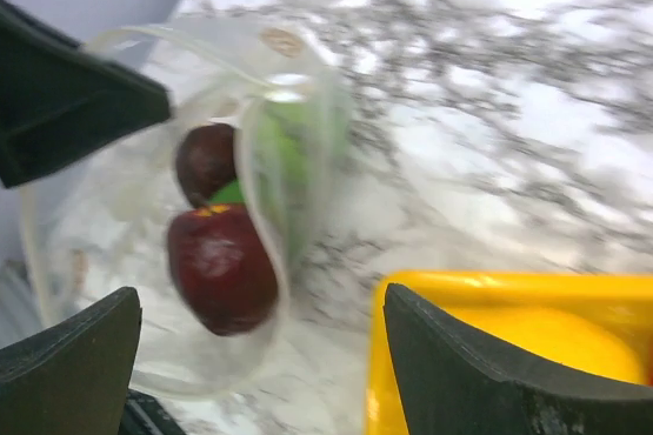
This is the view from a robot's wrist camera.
- end effector to the rigid yellow tray at (614, 303) axial: 4 centimeters
- end effector tip to the red fruit at (222, 275) distance: 12 centimeters
- side shift to align with the rigid yellow tray at (614, 303): Right 17 centimeters
